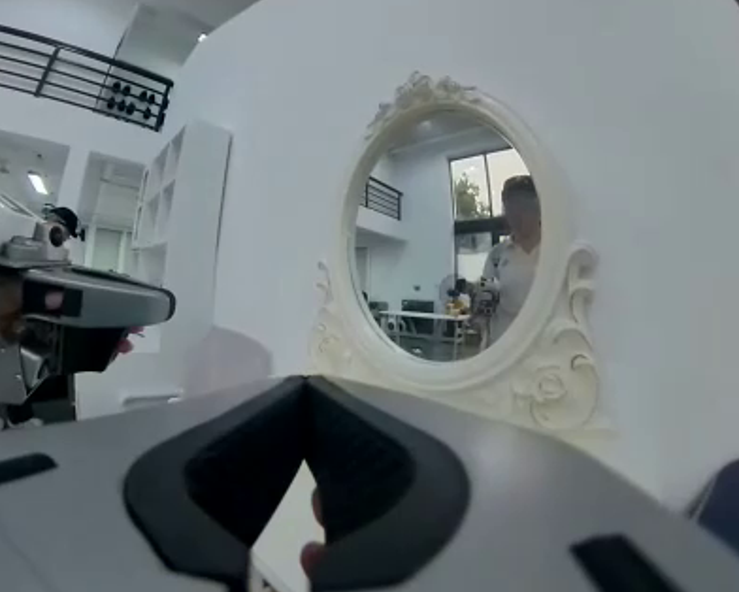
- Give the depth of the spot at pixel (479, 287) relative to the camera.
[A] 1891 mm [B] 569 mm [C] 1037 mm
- [B] 569 mm
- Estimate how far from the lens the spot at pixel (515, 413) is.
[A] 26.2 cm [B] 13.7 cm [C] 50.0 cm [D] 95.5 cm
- [C] 50.0 cm
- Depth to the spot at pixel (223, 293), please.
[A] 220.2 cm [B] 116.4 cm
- [B] 116.4 cm
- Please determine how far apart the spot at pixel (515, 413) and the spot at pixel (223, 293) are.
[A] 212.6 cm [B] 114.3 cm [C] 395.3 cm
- [B] 114.3 cm
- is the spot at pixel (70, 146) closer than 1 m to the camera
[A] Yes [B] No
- [B] No
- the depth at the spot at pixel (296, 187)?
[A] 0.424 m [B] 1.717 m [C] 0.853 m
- [C] 0.853 m
